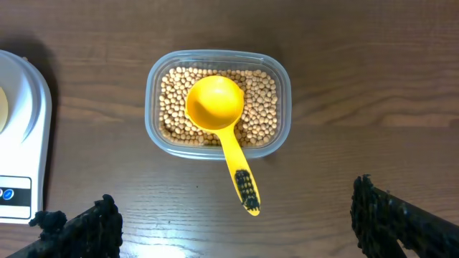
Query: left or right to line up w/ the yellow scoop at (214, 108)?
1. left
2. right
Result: 1.
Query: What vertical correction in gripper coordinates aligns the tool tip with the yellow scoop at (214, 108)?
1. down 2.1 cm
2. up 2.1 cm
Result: 1.
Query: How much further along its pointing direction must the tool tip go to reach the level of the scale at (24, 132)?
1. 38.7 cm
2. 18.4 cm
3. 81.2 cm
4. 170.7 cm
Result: 2.
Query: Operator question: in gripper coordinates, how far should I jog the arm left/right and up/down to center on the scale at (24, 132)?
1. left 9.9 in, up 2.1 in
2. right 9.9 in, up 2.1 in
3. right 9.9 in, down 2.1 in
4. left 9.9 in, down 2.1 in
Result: 4.
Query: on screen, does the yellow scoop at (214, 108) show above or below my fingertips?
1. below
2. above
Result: 2.
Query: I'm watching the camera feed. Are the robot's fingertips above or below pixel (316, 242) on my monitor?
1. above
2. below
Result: 1.
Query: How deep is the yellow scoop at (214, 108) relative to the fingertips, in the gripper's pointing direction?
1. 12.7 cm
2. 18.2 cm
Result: 2.
